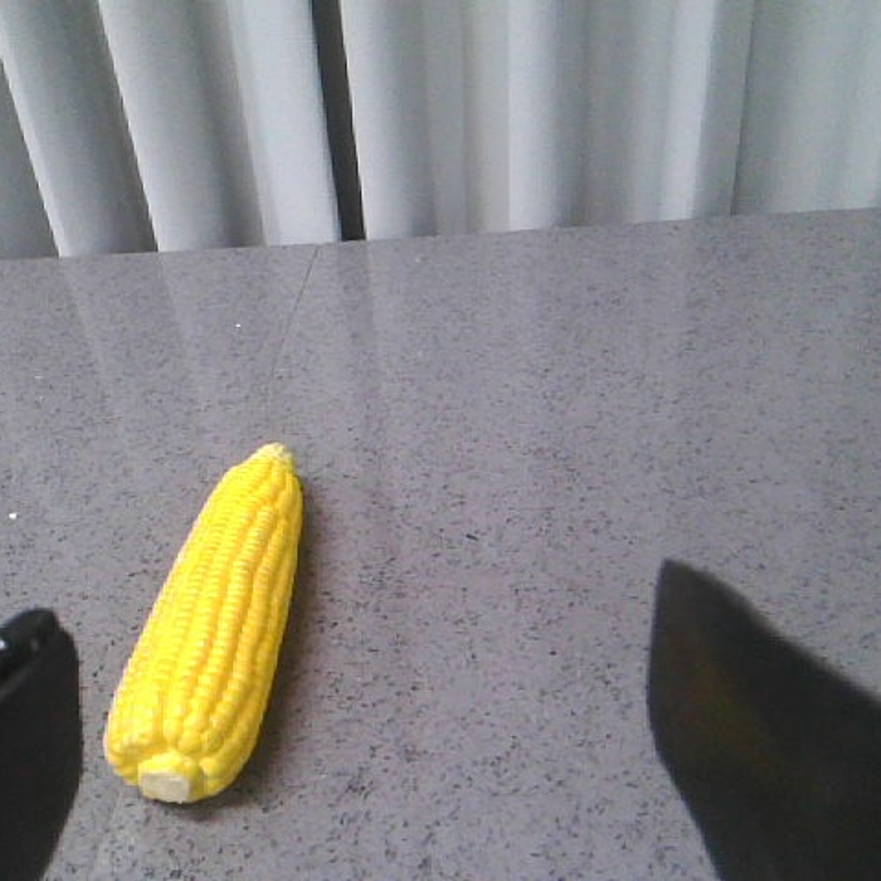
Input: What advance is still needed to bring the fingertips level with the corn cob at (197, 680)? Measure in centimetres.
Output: Roughly 15.4 centimetres.
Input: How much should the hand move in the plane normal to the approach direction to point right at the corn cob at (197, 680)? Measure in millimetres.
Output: 56 millimetres to the left, then 116 millimetres down.
